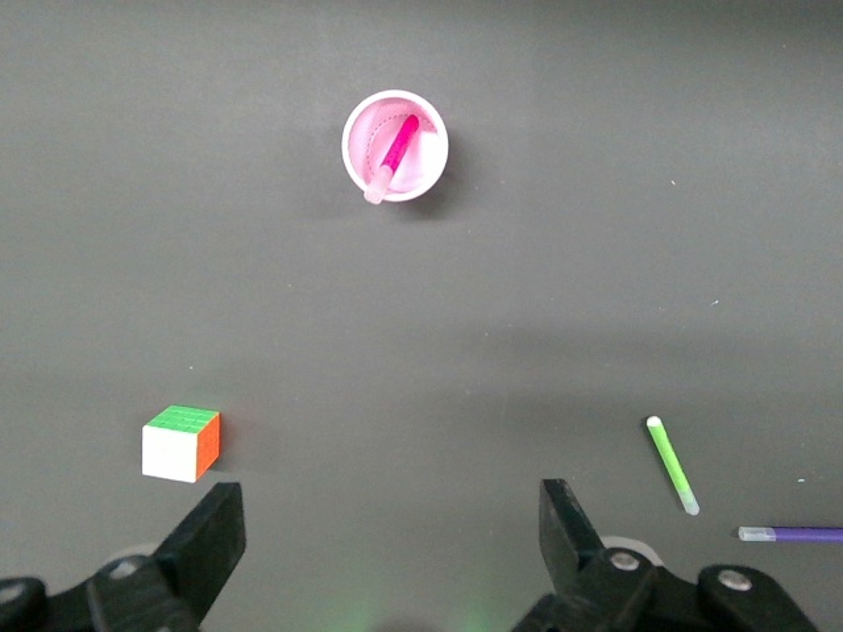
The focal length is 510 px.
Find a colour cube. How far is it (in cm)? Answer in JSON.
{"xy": [181, 443], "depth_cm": 55.4}
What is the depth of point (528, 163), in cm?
51.7
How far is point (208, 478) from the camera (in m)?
0.627
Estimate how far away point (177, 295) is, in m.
0.571
